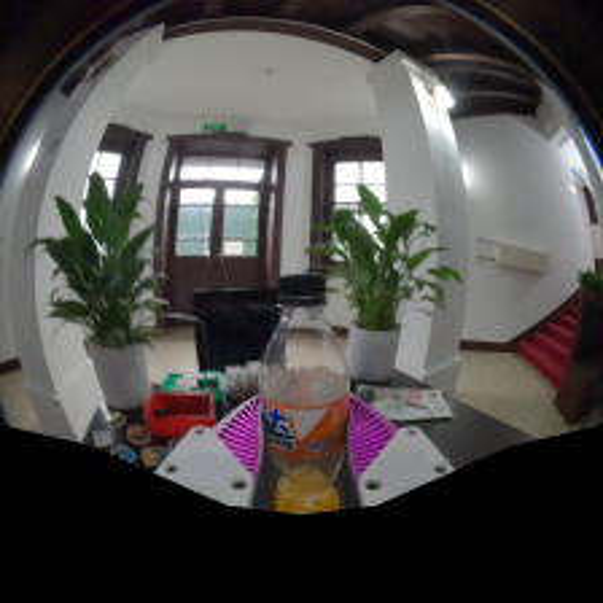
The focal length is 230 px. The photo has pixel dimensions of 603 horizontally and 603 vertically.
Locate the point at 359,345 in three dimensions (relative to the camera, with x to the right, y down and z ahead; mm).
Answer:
(153, 124, 618)

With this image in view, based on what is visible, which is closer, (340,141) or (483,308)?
(483,308)

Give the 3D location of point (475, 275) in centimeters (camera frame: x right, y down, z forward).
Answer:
(252.0, -35.6, 274.4)

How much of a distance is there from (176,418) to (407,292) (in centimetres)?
78.1

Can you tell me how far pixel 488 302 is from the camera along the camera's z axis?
8.748 feet

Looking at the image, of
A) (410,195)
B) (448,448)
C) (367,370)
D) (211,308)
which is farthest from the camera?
(410,195)

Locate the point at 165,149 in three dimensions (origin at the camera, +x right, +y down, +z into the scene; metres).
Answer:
(-2.164, -2.374, 2.616)

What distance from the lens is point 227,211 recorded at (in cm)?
361.1

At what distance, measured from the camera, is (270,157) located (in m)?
3.531

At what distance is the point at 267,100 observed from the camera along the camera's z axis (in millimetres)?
2358

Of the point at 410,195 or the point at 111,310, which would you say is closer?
the point at 111,310

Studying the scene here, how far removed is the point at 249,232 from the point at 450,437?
3935mm

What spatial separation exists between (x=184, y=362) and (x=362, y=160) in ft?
12.839

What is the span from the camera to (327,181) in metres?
3.560

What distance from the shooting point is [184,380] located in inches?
19.61

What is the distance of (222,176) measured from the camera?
11.246 ft

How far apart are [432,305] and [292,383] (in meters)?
1.313

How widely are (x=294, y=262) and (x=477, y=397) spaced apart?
313.7 centimetres

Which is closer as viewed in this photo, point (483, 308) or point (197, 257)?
point (483, 308)

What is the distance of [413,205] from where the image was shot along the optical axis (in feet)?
4.151

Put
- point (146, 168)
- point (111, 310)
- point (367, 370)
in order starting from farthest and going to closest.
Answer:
1. point (146, 168)
2. point (367, 370)
3. point (111, 310)

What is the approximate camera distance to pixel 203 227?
3526 mm

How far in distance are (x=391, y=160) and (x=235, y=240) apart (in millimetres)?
2979
